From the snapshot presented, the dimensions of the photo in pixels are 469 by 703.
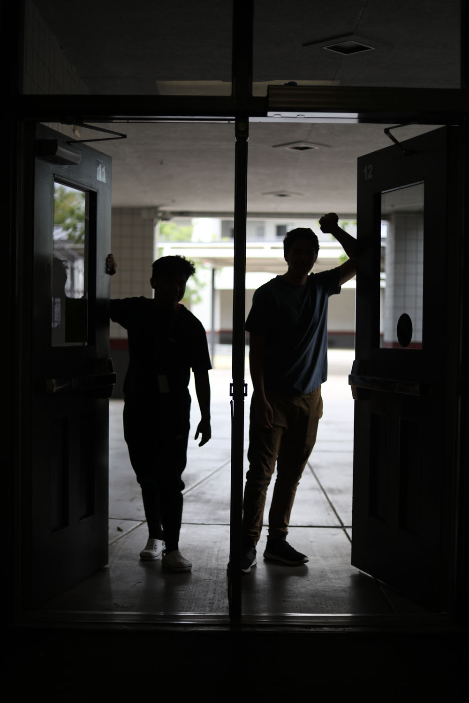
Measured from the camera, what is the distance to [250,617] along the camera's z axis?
2521mm

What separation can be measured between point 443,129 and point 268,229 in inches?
1139

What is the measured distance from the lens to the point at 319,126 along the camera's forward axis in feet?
17.9

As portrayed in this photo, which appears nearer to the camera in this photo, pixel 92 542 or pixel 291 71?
pixel 92 542

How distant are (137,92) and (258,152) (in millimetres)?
2392

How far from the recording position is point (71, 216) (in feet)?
13.5

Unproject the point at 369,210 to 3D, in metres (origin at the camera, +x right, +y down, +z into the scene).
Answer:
(0.64, -0.67, 2.98)

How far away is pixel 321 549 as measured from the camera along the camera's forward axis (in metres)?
3.48

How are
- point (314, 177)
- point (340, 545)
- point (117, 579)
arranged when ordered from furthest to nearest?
point (314, 177), point (340, 545), point (117, 579)

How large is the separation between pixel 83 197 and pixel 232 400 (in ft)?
4.38

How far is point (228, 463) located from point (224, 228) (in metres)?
26.2

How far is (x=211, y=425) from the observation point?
7996 mm

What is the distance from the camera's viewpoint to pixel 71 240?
3461mm

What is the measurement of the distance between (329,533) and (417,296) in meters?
1.50

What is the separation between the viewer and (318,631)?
8.02 feet

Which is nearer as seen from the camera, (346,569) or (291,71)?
(346,569)

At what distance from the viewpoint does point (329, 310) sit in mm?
26266

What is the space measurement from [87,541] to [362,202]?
2.08 meters

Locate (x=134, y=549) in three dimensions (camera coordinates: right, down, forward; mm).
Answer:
(-544, 1077, 3426)

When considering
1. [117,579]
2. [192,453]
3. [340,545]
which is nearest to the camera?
[117,579]

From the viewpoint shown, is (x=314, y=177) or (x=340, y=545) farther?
(x=314, y=177)

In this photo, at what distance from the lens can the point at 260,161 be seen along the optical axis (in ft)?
22.3

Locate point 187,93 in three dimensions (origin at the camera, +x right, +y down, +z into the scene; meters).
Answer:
(-0.30, -1.65, 4.04)
